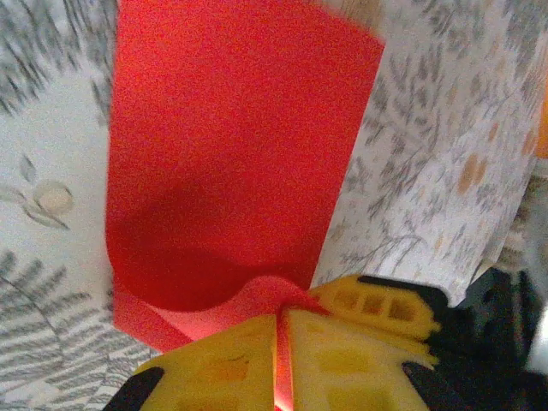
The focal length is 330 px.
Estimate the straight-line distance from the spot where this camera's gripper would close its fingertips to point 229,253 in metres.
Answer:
0.040

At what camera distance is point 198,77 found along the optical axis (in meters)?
0.093

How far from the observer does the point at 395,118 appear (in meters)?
0.178

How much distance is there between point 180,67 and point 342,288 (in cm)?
11.2

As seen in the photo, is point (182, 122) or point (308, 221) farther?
point (308, 221)

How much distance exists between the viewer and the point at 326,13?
0.390 feet

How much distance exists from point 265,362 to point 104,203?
0.190 feet

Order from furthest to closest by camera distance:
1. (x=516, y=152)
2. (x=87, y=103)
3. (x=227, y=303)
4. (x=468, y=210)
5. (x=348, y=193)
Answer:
(x=516, y=152), (x=468, y=210), (x=348, y=193), (x=227, y=303), (x=87, y=103)

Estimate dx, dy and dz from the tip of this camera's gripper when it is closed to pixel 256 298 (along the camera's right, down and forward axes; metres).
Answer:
(-0.010, 0.005, 0.047)

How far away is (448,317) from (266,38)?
12.4 cm

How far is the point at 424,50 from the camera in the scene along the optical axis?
17.6 cm

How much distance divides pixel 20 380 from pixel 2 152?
6.0 cm

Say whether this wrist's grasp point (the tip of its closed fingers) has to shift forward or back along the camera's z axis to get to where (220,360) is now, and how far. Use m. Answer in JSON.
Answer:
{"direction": "back", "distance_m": 0.022}

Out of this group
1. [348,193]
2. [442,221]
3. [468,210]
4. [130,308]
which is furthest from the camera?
[468,210]

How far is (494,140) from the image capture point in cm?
32.5

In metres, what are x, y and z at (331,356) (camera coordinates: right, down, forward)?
(0.012, 0.032, 0.071)

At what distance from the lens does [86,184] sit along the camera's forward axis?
0.083 metres

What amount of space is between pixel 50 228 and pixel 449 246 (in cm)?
34.6

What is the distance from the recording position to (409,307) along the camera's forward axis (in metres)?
0.138

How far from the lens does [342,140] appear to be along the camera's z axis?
0.489 feet

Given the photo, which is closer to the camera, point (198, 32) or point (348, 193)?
point (198, 32)

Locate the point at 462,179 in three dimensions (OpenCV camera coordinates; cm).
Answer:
(16.5, -2.4, 29.5)

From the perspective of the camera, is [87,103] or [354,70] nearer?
[87,103]

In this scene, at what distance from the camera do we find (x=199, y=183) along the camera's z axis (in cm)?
10.5

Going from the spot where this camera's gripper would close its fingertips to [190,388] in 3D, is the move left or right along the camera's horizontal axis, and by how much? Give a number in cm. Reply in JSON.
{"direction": "left", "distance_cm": 1.7}

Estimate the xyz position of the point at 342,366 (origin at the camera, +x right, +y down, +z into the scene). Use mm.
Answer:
(14, 35, 73)

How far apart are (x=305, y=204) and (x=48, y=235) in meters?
0.095
